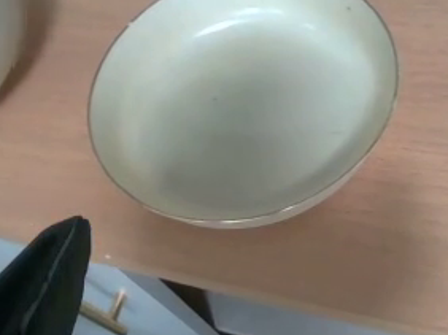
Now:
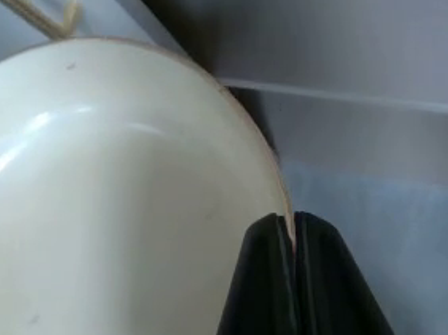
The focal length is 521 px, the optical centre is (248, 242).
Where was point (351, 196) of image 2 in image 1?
out of view
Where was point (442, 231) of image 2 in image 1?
out of view
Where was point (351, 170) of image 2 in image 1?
out of view
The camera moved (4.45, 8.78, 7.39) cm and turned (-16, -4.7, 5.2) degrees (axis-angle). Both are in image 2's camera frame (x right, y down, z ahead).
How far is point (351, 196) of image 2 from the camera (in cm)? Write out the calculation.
Match in image 1: out of view, so can't triangulate
Estimated depth ≈ 88.6 cm
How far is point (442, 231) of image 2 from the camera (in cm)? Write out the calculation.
Match in image 1: out of view, so can't triangulate
Estimated depth ≈ 83.5 cm
